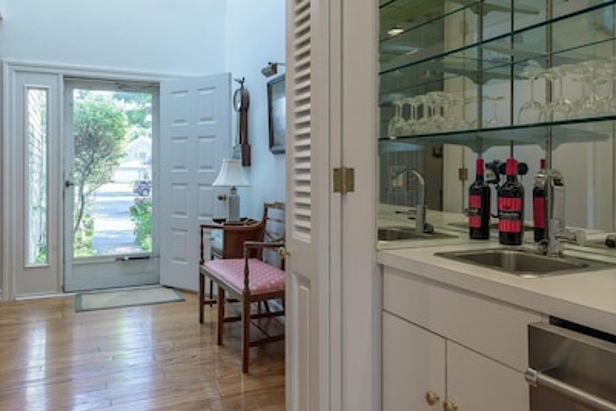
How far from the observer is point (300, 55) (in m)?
1.66

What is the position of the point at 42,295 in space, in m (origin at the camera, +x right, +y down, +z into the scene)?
(-2.42, 0.81, 4.53)

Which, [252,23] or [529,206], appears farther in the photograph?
[252,23]

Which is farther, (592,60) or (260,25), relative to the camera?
(260,25)

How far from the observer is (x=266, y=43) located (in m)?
4.15

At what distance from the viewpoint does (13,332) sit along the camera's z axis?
12.0 ft

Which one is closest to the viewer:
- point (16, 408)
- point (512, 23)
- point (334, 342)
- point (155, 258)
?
point (334, 342)

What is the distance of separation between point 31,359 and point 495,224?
2857 mm

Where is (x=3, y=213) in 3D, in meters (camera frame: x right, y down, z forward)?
(-2.69, 0.07, 4.33)

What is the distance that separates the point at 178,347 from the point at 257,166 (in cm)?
172

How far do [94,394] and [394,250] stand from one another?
1.93 meters

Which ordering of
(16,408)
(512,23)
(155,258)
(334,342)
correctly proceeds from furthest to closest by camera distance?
(155,258) > (16,408) > (512,23) > (334,342)

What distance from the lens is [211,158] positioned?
4.64m

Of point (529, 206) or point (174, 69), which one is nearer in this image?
point (529, 206)

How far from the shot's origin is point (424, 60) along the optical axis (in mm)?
2069

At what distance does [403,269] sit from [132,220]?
3987 mm

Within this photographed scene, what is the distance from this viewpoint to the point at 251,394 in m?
2.70

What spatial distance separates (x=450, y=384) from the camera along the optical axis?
53.9 inches

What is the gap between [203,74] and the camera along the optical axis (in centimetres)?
497

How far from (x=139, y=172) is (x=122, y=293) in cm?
119

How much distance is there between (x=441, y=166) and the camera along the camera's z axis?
216 cm

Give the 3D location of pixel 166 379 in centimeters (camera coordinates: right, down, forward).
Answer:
(-80, 97, 286)

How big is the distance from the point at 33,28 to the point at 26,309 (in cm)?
247
